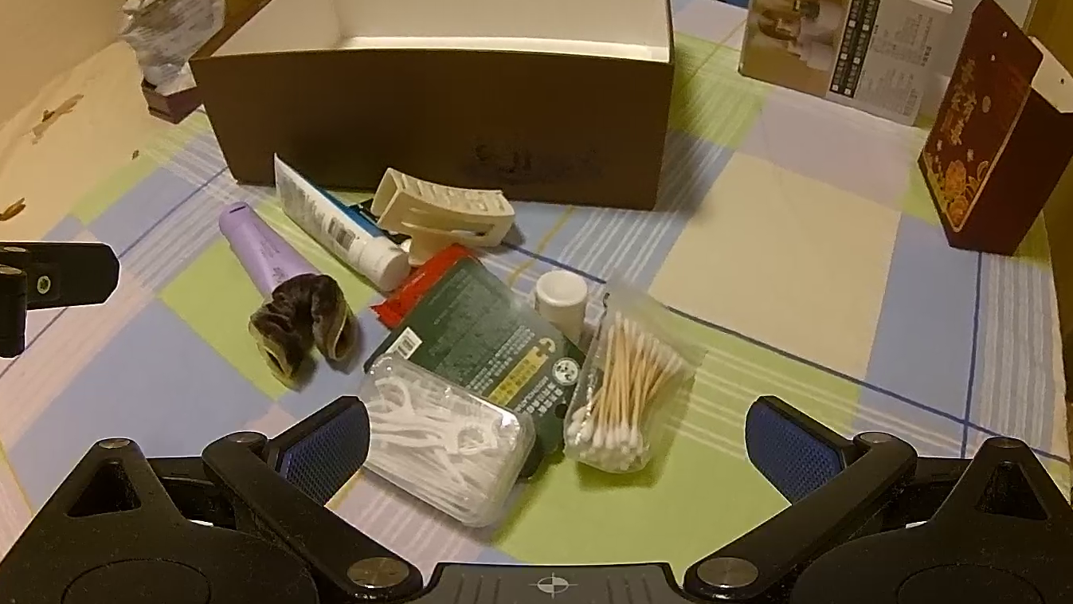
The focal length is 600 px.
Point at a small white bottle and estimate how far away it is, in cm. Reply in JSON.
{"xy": [562, 297], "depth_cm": 30.2}
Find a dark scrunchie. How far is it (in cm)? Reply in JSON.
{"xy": [303, 325], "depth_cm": 31.9}
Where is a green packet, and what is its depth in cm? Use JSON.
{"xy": [475, 337], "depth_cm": 30.9}
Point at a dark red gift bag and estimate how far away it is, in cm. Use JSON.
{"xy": [1000, 130], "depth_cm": 31.3}
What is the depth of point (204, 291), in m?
0.364
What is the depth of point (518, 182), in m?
0.409
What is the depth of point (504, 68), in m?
0.344
